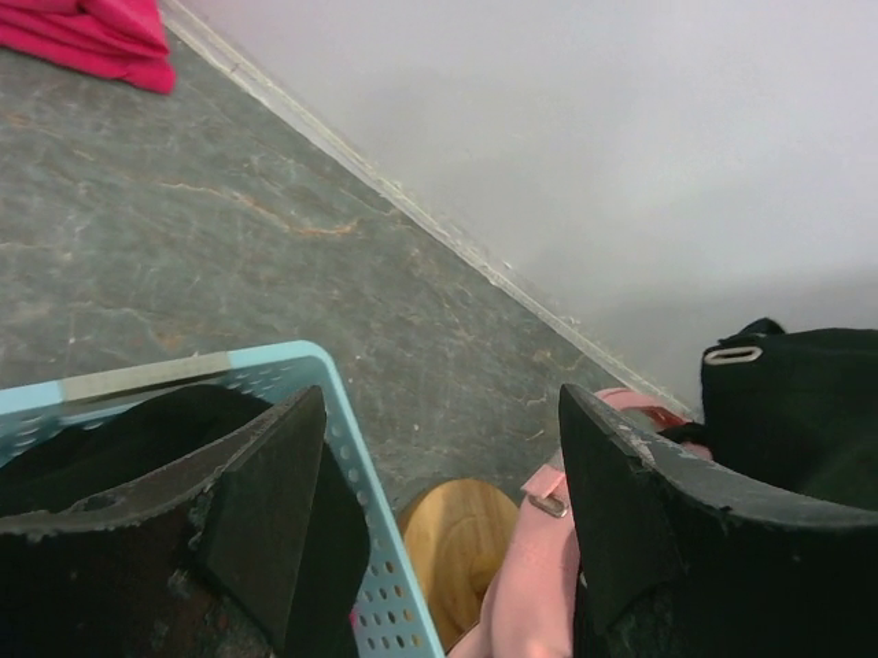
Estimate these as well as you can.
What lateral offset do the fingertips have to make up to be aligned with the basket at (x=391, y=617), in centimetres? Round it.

Left by 3 cm.

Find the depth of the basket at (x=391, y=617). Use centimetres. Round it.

33 cm.

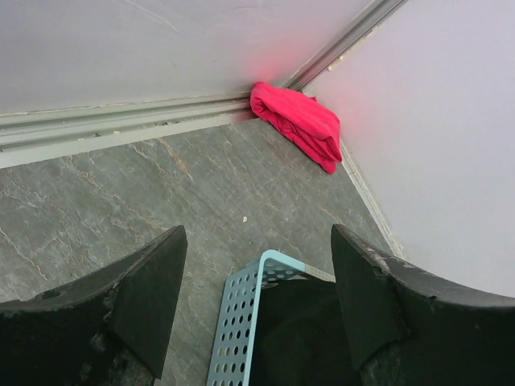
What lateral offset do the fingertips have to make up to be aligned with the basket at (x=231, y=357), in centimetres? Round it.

Left by 3 cm.

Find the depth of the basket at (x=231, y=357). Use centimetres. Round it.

30 cm.

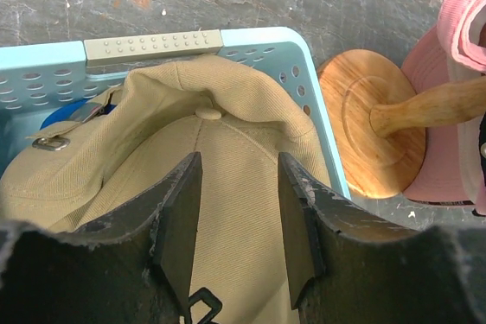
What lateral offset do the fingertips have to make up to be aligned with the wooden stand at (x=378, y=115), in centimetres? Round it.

Right by 13 cm.

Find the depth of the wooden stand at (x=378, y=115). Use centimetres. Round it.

32 cm.

